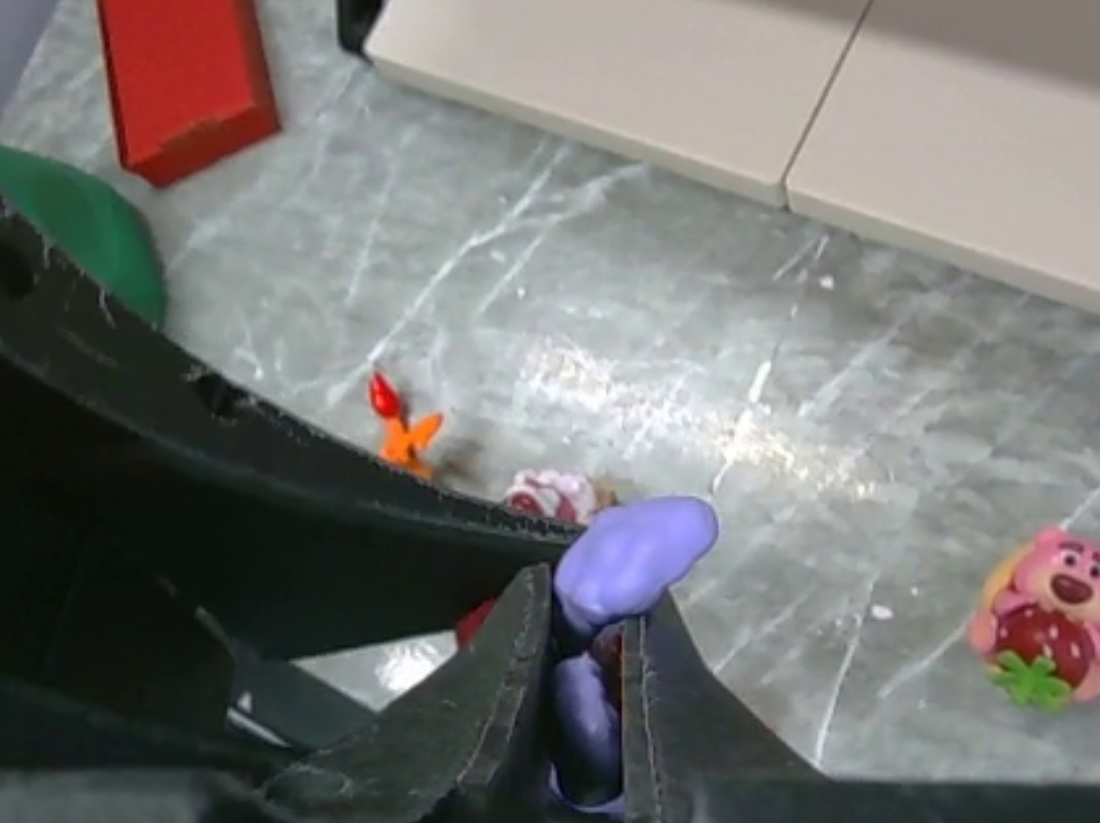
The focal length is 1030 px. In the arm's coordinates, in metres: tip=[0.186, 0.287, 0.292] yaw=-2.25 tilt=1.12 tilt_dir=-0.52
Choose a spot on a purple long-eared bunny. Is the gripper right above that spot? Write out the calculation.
Purple long-eared bunny: pixel (636, 549)
Where the gripper would land: (844, 667)
Error right in the image ≈ 0.014 m, ignoring height (the point only appears left of the landing spot because of the viewpoint)
Error up in the image ≈ 0.003 m
Image right, in the arm's axes = (cos(yaw), sin(yaw)) = (cos(-2.25), sin(-2.25)) = (-0.628, -0.778)
Image up, in the arm's axes = (-sin(yaw), cos(yaw)) = (0.778, -0.628)
Move = error right · image right + error up · image up = 0.014 · (-0.628, -0.778) + 0.003 · (0.778, -0.628) = (-0.006, -0.013) m
New position = tip + move = (0.186, 0.287) + (-0.006, -0.013) = (0.180, 0.274) m
Distance to move = √((-0.006)² + (-0.013)²) = 0.014 m
Lined up (within 0.02 m)? 0.014 < 0.02, so yes
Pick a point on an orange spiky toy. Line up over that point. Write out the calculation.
Orange spiky toy: pixel (408, 437)
Where the gripper would land: (844, 667)
Error right in the image ≈ -0.181 m
Error up in the image ≈ 0.099 m
Image right, in the arm's axes = (cos(yaw), sin(yaw)) = (cos(-2.25), sin(-2.25)) = (-0.628, -0.778)
Image up, in the arm's axes = (-sin(yaw), cos(yaw)) = (0.778, -0.628)
Move = error right · image right + error up · image up = -0.181 · (-0.628, -0.778) + 0.099 · (0.778, -0.628) = (0.191, 0.079) m
New position = tip + move = (0.186, 0.287) + (0.191, 0.079) = (0.377, 0.366) m
Distance to move = √(0.191² + 0.079²) = 0.207 m
Lined up already (within 0.02 m)? 0.207 ≥ 0.02, so no
